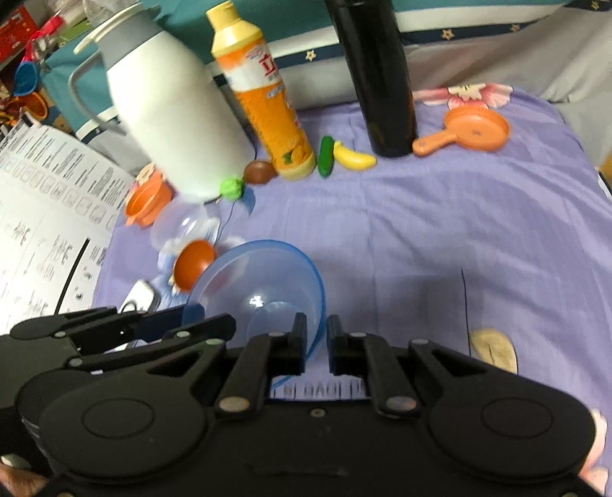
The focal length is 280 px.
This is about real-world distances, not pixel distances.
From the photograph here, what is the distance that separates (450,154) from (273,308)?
276 millimetres

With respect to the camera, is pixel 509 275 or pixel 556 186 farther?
pixel 556 186

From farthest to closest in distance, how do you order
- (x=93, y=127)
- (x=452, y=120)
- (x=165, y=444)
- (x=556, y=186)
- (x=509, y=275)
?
(x=93, y=127) → (x=452, y=120) → (x=556, y=186) → (x=509, y=275) → (x=165, y=444)

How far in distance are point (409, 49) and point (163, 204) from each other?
445mm

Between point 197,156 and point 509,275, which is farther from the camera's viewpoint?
point 197,156

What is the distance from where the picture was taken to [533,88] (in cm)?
29.8

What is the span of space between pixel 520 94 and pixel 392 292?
0.38 meters

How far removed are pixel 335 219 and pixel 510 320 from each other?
20.8 centimetres

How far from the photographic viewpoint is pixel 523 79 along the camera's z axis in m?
0.29

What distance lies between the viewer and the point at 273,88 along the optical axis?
0.27 m

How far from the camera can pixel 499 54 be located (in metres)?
0.26

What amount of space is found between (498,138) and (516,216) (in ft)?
0.41

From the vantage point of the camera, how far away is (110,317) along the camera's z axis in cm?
14.8

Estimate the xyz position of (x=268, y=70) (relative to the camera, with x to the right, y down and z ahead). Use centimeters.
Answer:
(-5.0, -18.8, 24.9)

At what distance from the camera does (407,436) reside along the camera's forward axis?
0.04 meters

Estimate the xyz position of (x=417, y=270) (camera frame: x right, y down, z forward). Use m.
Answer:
(0.093, 0.018, 0.250)

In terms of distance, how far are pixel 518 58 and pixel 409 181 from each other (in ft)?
0.92

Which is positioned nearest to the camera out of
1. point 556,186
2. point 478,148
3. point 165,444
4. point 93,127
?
point 165,444

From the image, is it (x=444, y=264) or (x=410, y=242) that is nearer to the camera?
(x=444, y=264)

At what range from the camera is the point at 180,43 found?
264 mm

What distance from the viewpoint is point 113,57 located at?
21.9 cm

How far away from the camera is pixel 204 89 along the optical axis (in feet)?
1.01

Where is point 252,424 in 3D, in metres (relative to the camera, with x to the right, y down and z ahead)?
(-0.013, 0.035, 0.049)
